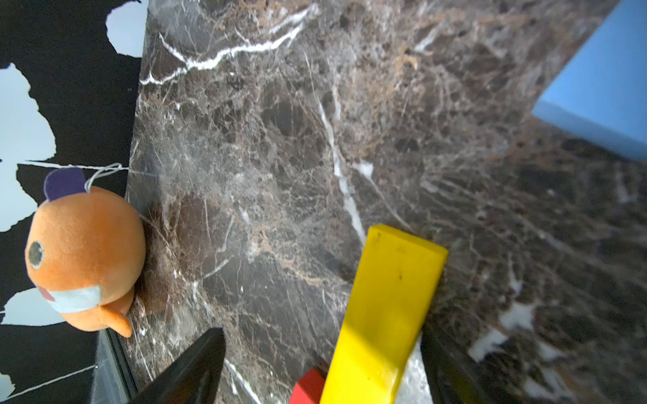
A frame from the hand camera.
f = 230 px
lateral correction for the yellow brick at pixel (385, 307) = Right.
